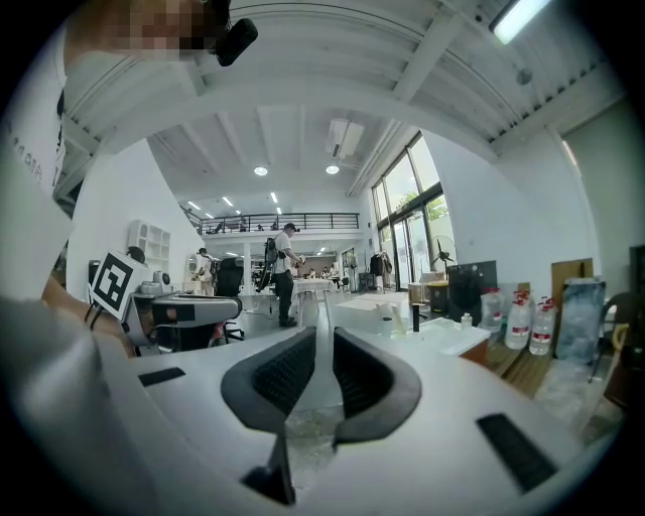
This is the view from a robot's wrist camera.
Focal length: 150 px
Between pixel (x=294, y=299) and pixel (x=314, y=268), what's the distance?
a: 6.05 m
b: 3.97 m
-> a: 6.05 m
Which lies at the greater depth: pixel (x=314, y=268) or pixel (x=294, y=299)?
a: pixel (x=314, y=268)
b: pixel (x=294, y=299)
-> a: pixel (x=314, y=268)
Taking pixel (x=414, y=337) as the closer one, how much farther is pixel (x=349, y=239)?
a: 3.15 m
b: 12.38 m
c: 24.56 m
d: 6.24 m
-> d: 6.24 m
Taking depth into account, what's the distance between pixel (x=414, y=337) and pixel (x=340, y=293)?
a: 5.14 m
b: 2.39 m
-> a: 5.14 m
Is pixel (x=388, y=287) further away from the camera than pixel (x=331, y=196)?
a: No
b: Yes
-> a: No
